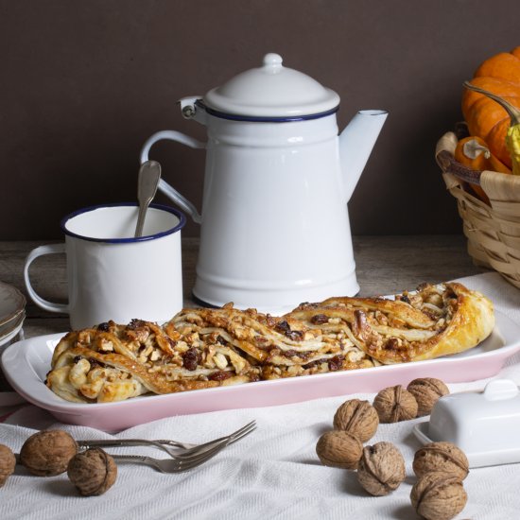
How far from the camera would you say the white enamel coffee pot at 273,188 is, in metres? 1.138 meters.
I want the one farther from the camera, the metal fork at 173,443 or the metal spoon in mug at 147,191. The metal spoon in mug.
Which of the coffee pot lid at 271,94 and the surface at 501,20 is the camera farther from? The surface at 501,20.
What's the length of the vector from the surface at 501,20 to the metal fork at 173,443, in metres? 0.594 meters.
